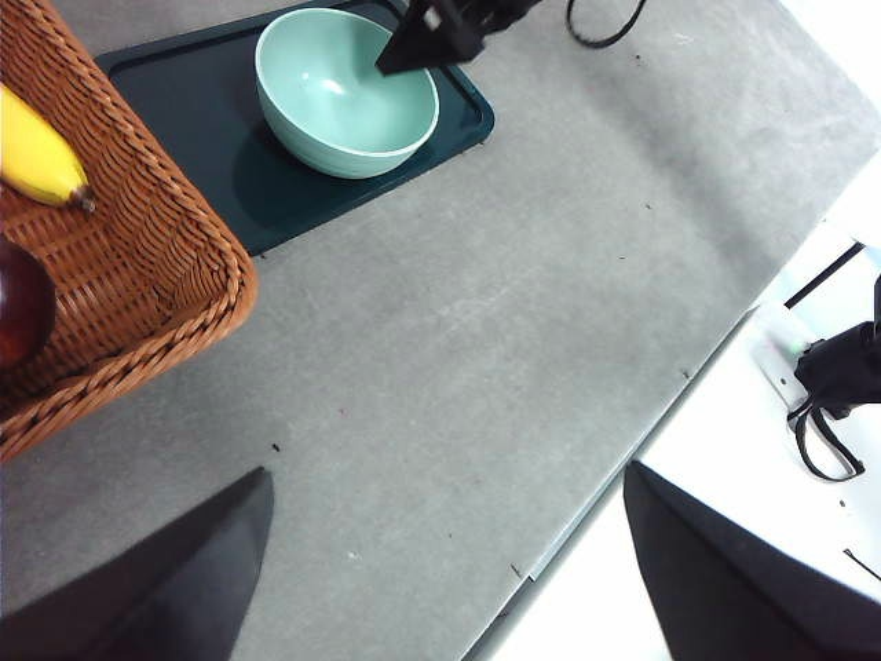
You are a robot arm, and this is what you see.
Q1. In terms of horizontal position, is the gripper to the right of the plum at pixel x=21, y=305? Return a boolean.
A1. true

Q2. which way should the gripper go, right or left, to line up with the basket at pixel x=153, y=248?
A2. left

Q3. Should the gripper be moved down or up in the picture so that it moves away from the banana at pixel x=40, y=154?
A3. down

